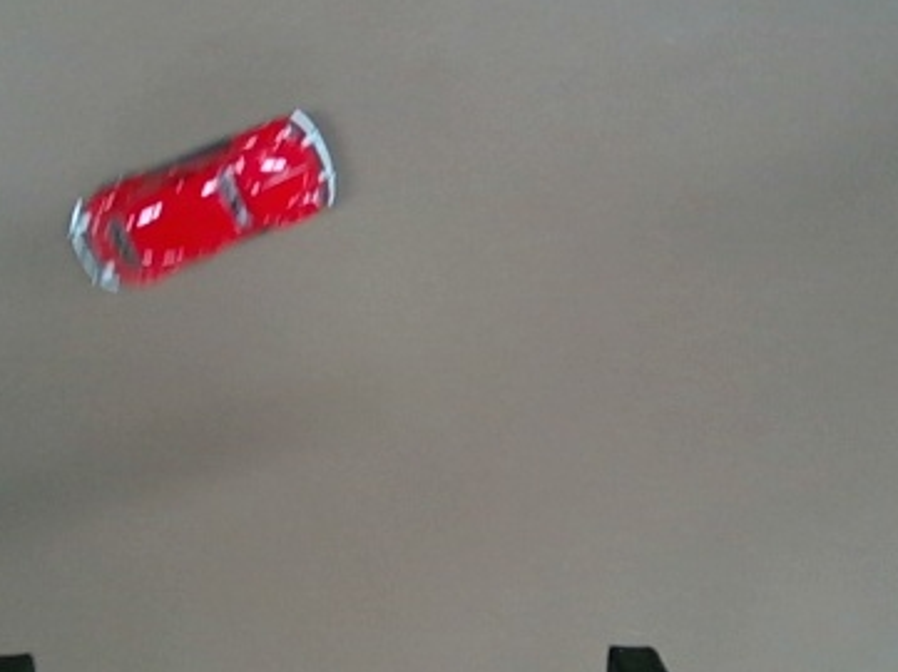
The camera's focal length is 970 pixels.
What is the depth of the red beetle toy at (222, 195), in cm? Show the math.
Actual span ≈ 12.2 cm
Edge pixels: (78, 255), (329, 151)
Span in the image = √((329 − 78)² + (255 − 151)²) = 272 px
Depth = focal length × actual span ÷ span in the image = 970 × 12.2 ÷ 272 = 43.5 cm
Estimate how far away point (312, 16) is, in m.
0.42
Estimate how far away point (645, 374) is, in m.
0.48
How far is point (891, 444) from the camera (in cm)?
50.9
